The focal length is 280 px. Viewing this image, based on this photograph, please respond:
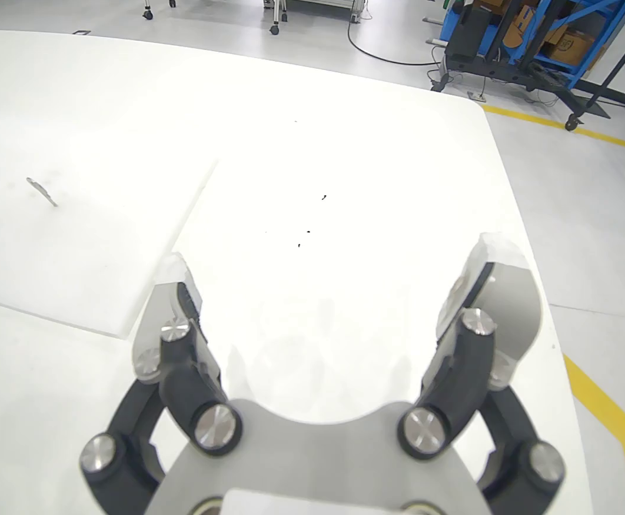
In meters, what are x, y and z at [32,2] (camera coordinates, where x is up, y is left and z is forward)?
(2.358, 2.612, 2.076)

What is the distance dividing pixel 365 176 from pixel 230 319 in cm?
20.5

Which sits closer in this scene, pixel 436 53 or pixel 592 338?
pixel 592 338

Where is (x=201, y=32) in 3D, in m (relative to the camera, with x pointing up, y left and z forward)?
(1.721, 0.847, 1.943)

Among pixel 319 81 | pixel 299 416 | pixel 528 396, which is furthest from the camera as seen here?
pixel 319 81

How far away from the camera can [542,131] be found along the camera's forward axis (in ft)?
5.58

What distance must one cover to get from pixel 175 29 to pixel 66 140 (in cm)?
244.2

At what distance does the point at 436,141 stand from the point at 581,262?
1.26m

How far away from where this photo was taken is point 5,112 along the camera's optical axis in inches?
11.67

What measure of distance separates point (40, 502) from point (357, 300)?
23.8 centimetres

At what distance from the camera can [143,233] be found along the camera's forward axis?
24.0 centimetres

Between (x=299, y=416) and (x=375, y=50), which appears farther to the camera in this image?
(x=375, y=50)

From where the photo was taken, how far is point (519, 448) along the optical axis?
0.07 meters

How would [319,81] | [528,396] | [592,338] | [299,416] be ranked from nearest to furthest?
[299,416] → [528,396] → [319,81] → [592,338]

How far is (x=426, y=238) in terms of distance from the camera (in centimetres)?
27.4

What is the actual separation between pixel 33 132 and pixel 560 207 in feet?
6.06

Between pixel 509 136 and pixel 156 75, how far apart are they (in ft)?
6.37

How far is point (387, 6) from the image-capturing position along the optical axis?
281.8 centimetres

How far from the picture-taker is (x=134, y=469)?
68 mm

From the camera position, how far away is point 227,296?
223mm

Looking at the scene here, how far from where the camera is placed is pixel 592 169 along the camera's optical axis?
1549mm

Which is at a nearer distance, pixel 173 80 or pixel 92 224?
pixel 92 224

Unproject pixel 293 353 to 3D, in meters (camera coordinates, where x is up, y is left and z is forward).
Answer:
(-0.068, 0.014, 0.208)
